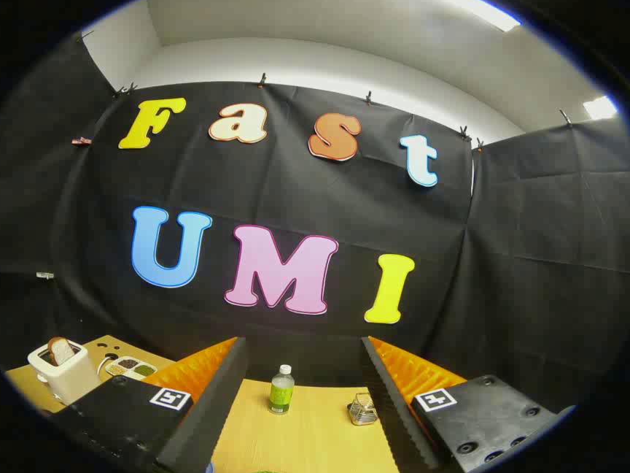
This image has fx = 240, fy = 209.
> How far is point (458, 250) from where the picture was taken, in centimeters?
88.3
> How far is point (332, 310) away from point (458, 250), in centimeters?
60.1
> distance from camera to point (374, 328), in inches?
31.7
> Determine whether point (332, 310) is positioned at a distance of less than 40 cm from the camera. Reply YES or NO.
NO
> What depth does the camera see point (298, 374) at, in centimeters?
74.9
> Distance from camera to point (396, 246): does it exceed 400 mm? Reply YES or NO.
YES
